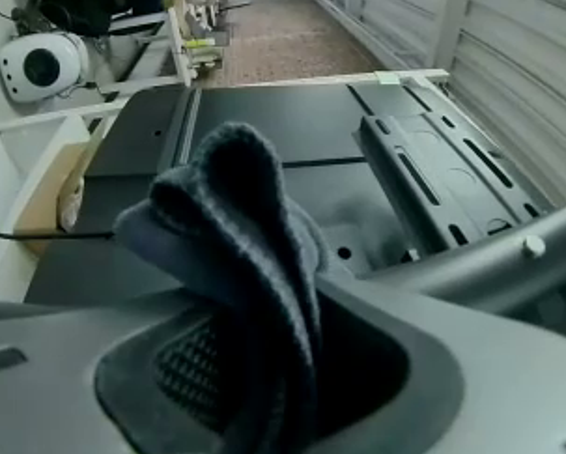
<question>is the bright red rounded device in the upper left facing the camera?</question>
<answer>the rounded device in the upper left is white with a dark circle on it, not red.</answer>
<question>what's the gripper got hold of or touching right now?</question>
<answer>it looks like a dark blue-grey folded cloth is in the gripper's opening.</answer>
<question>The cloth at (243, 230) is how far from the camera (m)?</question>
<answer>0.080 m, roughly.</answer>
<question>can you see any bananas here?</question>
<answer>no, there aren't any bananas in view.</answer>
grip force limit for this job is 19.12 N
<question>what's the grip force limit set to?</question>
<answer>19.12 N</answer>
